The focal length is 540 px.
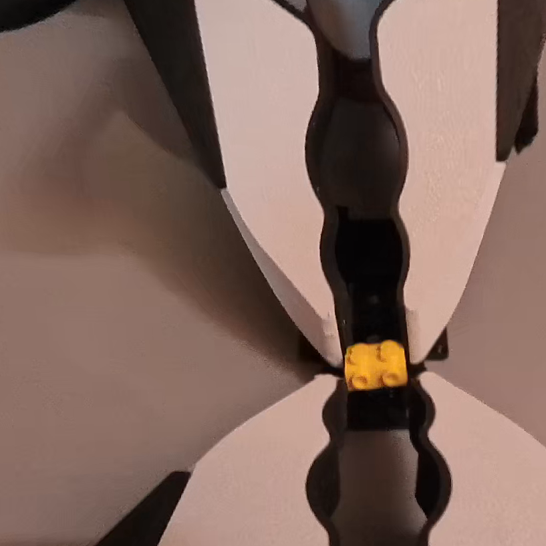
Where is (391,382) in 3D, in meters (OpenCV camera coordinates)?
(0.031, 0.029, 0.133)

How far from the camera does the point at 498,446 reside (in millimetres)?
90

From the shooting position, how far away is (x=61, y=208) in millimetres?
233

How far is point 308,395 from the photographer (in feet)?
0.376

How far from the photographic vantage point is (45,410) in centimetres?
17.9

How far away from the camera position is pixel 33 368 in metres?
0.189

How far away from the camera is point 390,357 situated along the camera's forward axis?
0.447 feet

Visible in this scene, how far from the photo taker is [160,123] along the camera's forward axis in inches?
10.09

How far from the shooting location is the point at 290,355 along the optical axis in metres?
0.177

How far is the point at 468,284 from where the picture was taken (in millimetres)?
184

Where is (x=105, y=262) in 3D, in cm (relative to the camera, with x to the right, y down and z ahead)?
(-5.7, 0.1, 21.4)
